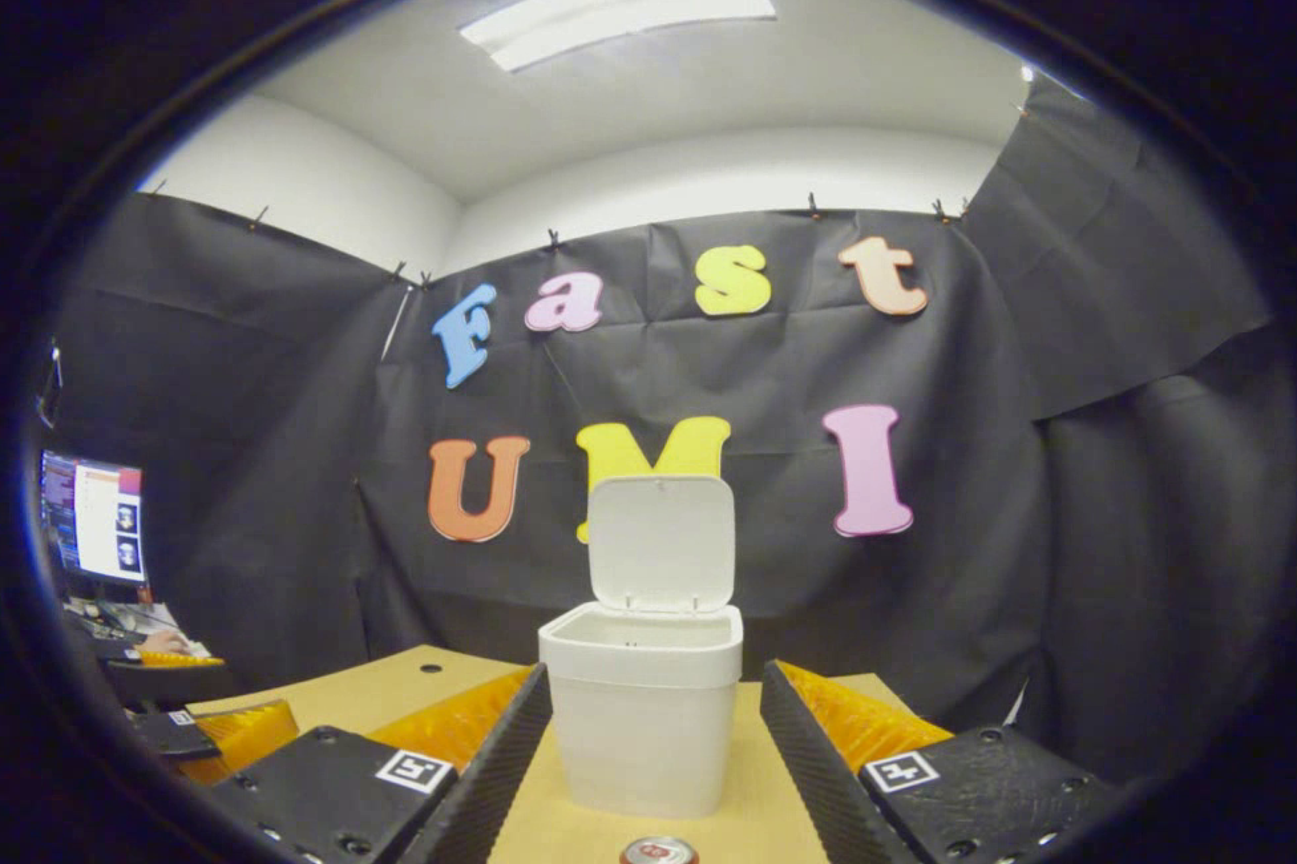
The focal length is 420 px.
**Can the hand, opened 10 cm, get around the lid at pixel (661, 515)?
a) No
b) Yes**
a

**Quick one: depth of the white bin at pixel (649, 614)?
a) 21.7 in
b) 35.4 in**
a

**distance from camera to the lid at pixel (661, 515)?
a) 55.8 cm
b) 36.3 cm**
a

